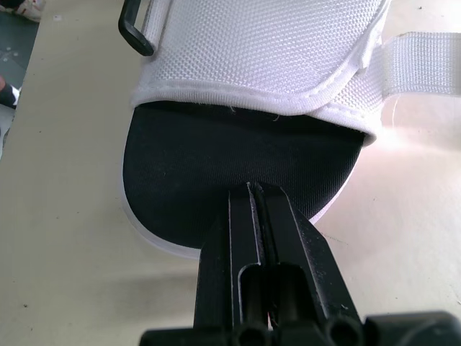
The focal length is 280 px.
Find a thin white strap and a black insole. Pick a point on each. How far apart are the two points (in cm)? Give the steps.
Thin white strap: pixel (421, 61), depth: about 10.6 cm
Black insole: pixel (189, 151), depth: about 10.1 cm
Gap in the image plane: about 9.4 cm
Depth gap = 10.6 - 10.1 = 0.5 cm
Total distance = sqrt(gap in the image plane^2 + depth gap^2) = sqrt(9.4^2 + 0.5^2) = 9.4 cm
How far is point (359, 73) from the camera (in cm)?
9.6
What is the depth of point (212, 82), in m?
0.088
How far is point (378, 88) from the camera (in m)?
0.104
